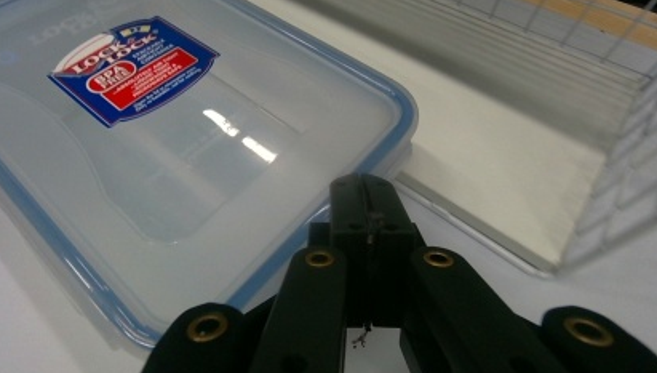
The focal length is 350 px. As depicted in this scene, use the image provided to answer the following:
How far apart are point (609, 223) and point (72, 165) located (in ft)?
0.92

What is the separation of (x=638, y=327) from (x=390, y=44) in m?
0.20

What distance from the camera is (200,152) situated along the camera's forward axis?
192 mm

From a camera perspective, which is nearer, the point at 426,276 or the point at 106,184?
the point at 426,276

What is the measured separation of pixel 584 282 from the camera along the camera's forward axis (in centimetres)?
16.6

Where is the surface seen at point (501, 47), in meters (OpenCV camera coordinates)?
(0.120, -0.097, 0.243)

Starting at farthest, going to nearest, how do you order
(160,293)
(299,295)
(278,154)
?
1. (278,154)
2. (160,293)
3. (299,295)

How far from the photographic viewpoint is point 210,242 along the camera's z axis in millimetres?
168

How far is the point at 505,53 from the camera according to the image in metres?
0.24

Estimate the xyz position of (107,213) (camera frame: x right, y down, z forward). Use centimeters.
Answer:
(-11.1, 1.4, 17.3)

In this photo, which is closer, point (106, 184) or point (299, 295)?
point (299, 295)

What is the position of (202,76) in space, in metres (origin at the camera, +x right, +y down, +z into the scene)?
(-0.078, -0.068, 0.214)

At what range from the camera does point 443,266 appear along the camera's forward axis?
71 millimetres

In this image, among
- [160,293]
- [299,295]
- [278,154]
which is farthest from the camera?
[278,154]

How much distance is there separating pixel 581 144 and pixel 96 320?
0.26 metres

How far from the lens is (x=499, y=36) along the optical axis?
0.824ft

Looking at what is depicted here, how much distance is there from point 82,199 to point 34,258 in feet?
0.11

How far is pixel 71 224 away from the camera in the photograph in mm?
166

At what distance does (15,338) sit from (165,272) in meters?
0.07

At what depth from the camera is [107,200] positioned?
17.6cm

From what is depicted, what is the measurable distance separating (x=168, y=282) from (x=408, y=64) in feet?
0.62

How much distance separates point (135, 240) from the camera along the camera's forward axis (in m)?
0.17

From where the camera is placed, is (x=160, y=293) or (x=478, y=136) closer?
(x=160, y=293)
